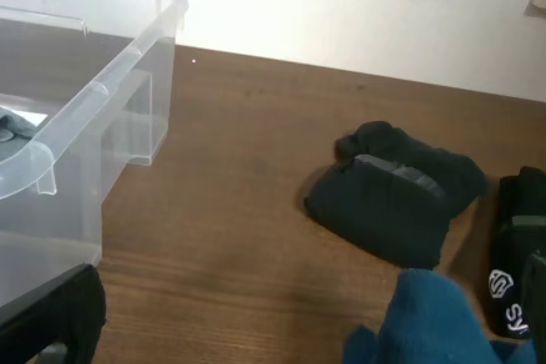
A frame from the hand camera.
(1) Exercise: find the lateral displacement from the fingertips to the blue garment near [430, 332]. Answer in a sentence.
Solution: Centering the tool tip on the blue garment near [430, 332] calls for a sideways translation of 2.1 inches to the right.
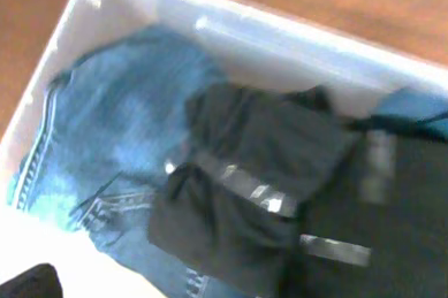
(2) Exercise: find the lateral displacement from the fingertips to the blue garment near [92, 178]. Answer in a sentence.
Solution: Centering the tool tip on the blue garment near [92, 178] calls for a sideways translation of 5.0 inches to the left.
